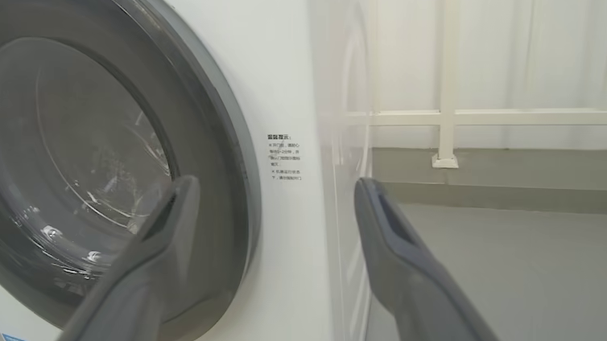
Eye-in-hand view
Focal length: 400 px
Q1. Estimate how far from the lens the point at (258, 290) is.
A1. 43.4 cm

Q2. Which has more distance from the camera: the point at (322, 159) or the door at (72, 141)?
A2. the door at (72, 141)

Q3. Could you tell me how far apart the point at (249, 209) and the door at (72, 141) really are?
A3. 30.1 cm

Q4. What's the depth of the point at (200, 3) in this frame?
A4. 31.2 cm

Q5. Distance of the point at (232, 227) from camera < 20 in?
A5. yes

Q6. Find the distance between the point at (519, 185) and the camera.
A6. 106.3 cm

